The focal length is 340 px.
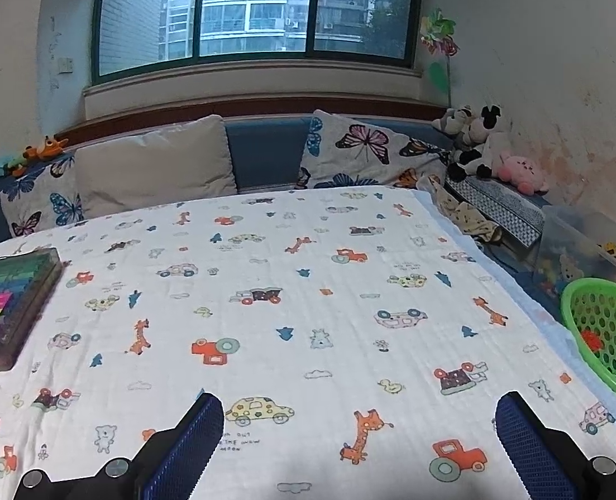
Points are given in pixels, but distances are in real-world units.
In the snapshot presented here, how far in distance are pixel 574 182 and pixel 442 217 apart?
847 mm

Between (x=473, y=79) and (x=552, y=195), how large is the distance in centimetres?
75.3

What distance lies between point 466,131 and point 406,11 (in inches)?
47.00

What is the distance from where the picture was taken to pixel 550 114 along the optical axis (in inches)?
40.42

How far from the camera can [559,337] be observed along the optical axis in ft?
0.944

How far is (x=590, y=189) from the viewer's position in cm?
89.1

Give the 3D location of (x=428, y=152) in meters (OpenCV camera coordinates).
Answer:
(0.476, -0.414, 1.314)

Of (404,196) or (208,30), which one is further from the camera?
(208,30)

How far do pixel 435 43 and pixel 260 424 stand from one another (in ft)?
5.391

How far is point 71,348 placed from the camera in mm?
292

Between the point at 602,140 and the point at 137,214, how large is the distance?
134.4 centimetres

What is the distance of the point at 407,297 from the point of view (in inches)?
14.25

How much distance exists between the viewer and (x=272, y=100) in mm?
1497

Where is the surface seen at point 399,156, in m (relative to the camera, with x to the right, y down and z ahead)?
(0.341, -0.371, 1.274)

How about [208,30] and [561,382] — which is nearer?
[561,382]

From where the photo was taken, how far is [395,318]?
0.330m

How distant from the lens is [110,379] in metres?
0.259

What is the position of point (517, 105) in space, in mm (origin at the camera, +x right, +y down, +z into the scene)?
(859, -663, 1191)

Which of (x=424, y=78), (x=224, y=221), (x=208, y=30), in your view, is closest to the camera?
(x=224, y=221)

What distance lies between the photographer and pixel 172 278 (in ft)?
1.298

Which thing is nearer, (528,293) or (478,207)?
(528,293)

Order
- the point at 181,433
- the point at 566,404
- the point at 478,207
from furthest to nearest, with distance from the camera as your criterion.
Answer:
the point at 478,207, the point at 566,404, the point at 181,433

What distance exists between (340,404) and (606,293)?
0.454 metres
